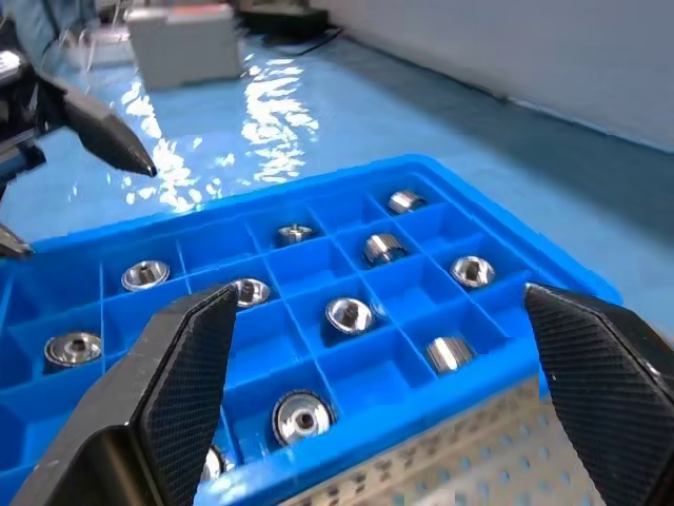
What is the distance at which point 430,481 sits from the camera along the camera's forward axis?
0.217 metres

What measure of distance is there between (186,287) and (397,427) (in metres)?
0.165

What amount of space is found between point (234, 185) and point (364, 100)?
0.314 m

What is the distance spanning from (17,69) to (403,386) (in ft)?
0.819

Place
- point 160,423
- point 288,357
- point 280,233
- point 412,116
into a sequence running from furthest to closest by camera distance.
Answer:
point 412,116 → point 280,233 → point 288,357 → point 160,423

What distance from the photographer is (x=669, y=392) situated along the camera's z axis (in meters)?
0.060

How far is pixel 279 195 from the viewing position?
0.327m

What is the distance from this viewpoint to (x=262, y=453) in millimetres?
217

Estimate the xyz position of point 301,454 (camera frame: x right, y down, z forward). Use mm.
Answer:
(-12, 82, 172)

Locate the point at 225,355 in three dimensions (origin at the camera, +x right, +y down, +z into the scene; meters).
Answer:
(-0.023, 0.022, 0.092)

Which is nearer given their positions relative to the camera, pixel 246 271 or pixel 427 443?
pixel 427 443

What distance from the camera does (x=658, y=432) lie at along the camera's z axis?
0.200 ft

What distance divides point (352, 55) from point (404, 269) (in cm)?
71.5

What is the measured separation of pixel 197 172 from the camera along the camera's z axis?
48.4 centimetres

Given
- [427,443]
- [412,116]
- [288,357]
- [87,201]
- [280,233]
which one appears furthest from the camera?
[412,116]

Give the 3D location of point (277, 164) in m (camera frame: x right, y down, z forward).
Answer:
(-0.063, -0.110, 0.493)

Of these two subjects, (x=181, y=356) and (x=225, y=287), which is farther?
(x=225, y=287)

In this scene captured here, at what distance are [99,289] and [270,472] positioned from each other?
20.1 centimetres

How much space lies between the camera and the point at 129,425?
5.6cm

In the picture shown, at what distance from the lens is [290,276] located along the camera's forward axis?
0.308 metres

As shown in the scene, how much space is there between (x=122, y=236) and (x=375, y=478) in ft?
0.739

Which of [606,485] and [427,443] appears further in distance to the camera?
[427,443]

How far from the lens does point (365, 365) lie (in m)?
0.251
